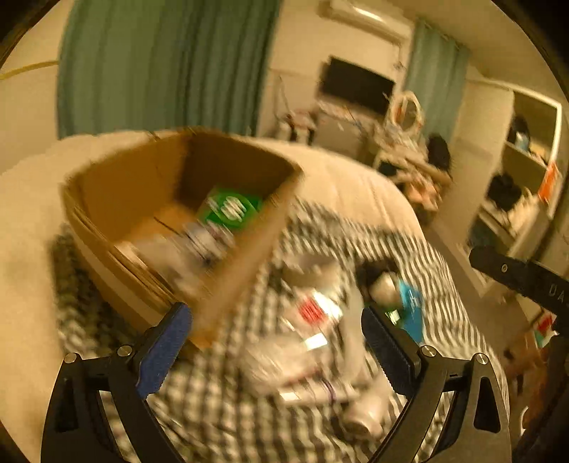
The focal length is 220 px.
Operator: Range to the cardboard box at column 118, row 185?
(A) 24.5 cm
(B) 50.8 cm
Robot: A
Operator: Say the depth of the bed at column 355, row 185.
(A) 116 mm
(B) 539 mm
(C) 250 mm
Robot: B
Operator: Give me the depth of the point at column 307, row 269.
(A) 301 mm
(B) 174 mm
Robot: A
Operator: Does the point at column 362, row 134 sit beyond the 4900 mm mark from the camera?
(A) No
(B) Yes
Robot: A
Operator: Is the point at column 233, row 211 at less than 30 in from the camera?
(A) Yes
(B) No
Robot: A
